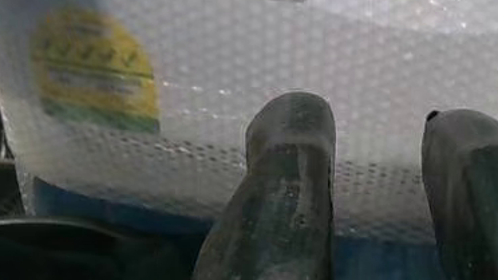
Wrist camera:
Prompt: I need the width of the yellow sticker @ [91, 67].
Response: 77 mm.

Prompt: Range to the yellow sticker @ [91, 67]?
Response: 326 mm.

